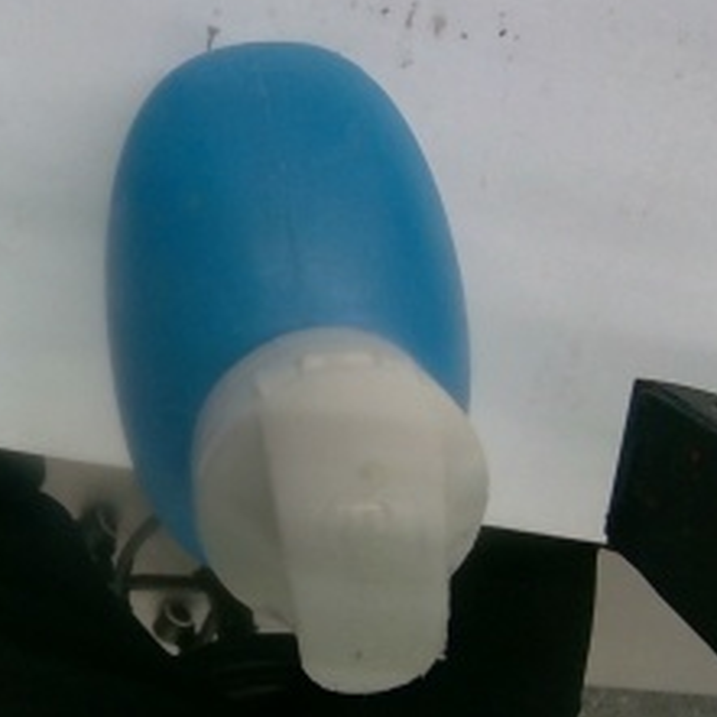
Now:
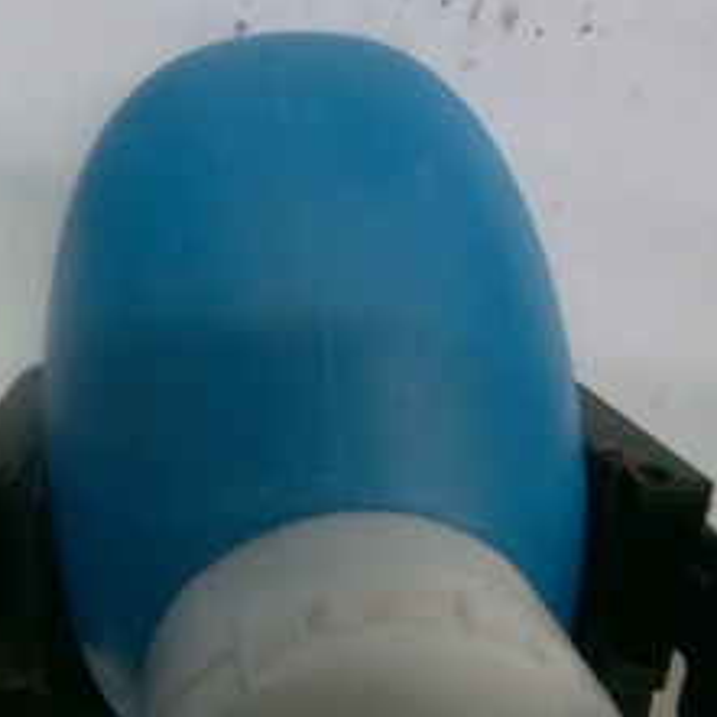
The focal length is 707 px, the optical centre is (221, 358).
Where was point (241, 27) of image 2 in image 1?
[213, 32]
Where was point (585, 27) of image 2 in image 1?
[502, 32]
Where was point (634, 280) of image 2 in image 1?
[551, 247]
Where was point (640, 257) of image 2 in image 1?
[555, 227]
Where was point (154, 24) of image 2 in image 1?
[138, 30]
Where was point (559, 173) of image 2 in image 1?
[485, 155]
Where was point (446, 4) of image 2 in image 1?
[385, 13]
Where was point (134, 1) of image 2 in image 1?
[121, 10]
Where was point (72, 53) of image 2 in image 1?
[68, 55]
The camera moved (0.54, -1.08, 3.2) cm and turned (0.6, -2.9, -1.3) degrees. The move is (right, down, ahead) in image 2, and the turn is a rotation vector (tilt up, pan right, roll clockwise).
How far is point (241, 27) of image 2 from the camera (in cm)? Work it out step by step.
Same point in image 1: (213, 32)
Lens distortion: small
Corrected for the turn = (213, 32) rotated by (-0.6, 2.9, 1.3) degrees = (256, 41)
Shift in x = 256 - 241 = 15 px
Pixels from centre = 256 - 221 = 35 px
Depth = (focal length * move right - pixels from centre * move ahead) / shift = (707 * 0.54 - 35 * 3.2) / 15 = (381.78 - 112) / 15 = 269.78 / 15 = 18.0 cm
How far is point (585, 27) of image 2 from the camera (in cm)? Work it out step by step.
Same point in image 1: (502, 32)
Lens distortion: small
Corrected for the turn = (502, 32) rotated by (-0.6, 2.9, 1.3) degrees = (550, 41)
Shift in x = 550 - 585 = -35 px
Pixels from centre = 550 - 221 = 329 px
Depth = (focal length * move right - pixels from centre * move ahead) / shift = (707 * 0.54 - 329 * 3.2) / (-35) = (381.78 - 1052.8) / (-35) = -671.02 / (-35) = 19.2 cm
